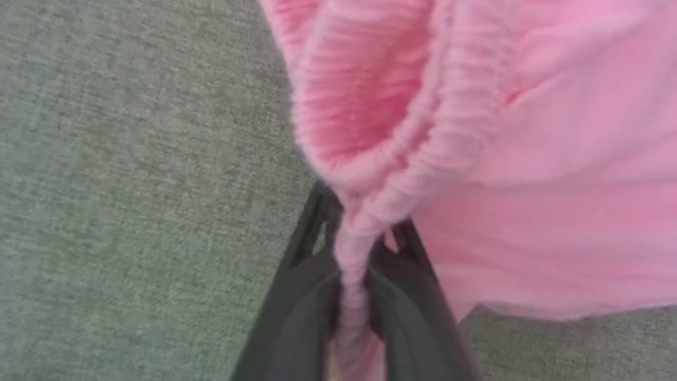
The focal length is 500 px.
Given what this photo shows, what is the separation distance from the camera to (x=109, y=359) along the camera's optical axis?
0.394 ft

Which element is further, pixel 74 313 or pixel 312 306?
pixel 74 313

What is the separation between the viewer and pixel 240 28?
12.1cm

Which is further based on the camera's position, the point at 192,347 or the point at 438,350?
the point at 192,347

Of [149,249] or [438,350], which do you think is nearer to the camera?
[438,350]

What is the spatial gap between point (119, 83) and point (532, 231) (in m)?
0.11

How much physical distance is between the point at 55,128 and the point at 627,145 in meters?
0.14

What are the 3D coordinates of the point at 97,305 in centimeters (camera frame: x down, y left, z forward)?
(2.5, 5.3, 11.9)

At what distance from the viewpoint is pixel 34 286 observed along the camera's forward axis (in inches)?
4.58

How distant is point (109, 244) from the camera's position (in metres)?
0.12

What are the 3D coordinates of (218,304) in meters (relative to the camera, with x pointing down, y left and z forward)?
(0.026, 0.027, 0.123)

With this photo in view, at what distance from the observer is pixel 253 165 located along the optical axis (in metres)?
0.12

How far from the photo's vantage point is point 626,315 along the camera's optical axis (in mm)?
142

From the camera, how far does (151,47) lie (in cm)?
11.8

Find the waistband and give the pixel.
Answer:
[427,97]

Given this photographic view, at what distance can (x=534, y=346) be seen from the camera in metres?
0.14

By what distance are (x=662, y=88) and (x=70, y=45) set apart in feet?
0.49
